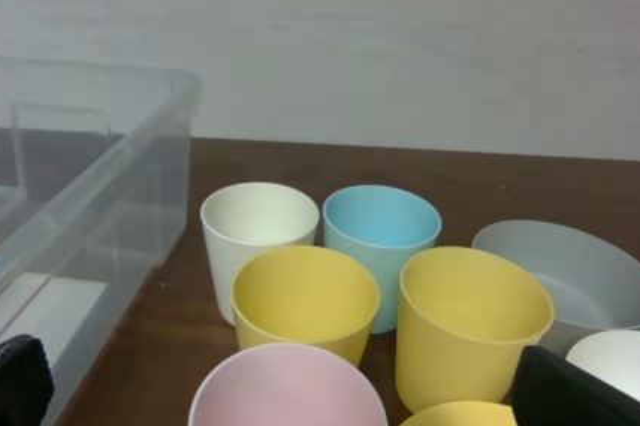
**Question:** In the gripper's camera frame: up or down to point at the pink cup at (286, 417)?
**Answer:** down

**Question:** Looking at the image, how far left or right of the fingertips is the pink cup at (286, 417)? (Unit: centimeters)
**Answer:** right 0.5

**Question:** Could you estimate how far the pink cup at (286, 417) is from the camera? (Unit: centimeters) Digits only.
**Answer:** 23.0

